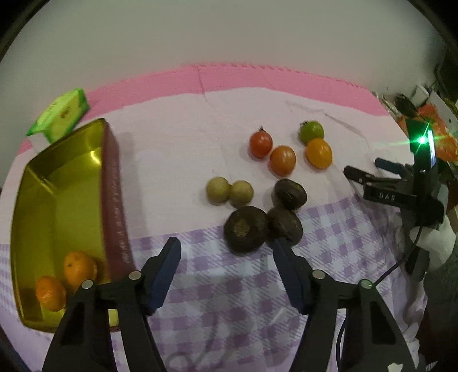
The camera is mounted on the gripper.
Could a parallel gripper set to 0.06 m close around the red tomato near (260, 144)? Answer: Yes
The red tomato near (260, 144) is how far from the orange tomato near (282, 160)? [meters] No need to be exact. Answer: It comes to 0.03 m.
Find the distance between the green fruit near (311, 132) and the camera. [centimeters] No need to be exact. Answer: Its depth is about 21 cm.
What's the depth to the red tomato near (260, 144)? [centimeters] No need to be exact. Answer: It's 19 cm away.
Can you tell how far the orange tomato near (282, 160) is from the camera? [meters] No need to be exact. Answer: Estimated at 0.18 m.
